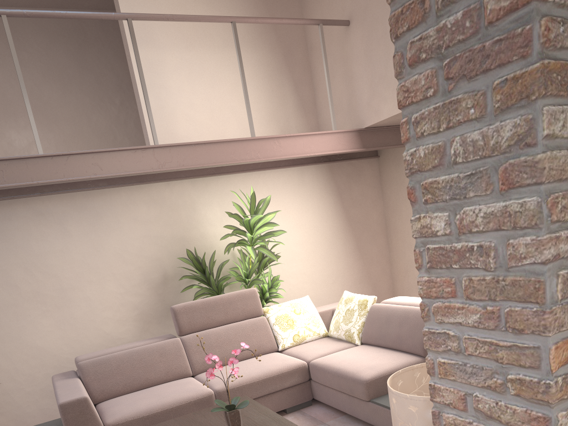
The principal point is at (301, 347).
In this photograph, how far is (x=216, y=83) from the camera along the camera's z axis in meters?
5.06

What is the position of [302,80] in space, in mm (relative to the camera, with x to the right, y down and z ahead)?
(11, -2908, 5484)

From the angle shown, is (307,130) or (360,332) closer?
(360,332)

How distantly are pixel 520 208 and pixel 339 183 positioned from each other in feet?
16.4

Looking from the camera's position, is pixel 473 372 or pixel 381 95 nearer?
pixel 473 372

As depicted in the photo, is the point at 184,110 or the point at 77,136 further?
the point at 77,136

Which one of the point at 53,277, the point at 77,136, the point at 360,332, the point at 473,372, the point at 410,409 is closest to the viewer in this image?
the point at 473,372

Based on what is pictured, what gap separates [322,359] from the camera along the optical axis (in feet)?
12.9

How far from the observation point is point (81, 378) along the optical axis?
3.79 metres

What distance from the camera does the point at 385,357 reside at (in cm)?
365

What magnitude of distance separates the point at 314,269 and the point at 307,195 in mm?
817

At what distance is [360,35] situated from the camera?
4686 mm

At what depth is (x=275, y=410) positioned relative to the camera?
390 centimetres

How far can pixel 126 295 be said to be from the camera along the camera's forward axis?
483cm

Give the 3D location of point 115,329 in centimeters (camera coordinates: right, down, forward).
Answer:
(-178, -17, 483)

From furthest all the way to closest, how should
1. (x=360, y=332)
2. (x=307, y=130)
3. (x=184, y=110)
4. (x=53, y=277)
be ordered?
(x=307, y=130) > (x=184, y=110) > (x=53, y=277) > (x=360, y=332)

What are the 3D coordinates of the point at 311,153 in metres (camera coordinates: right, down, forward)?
(0.10, -1.82, 4.74)

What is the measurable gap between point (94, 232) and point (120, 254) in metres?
0.29

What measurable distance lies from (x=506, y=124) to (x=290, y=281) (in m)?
4.67

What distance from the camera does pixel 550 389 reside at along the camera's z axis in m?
1.07

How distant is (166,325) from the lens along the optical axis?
5.05 metres

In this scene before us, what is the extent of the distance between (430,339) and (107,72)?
6393 mm

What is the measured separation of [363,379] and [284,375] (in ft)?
2.53
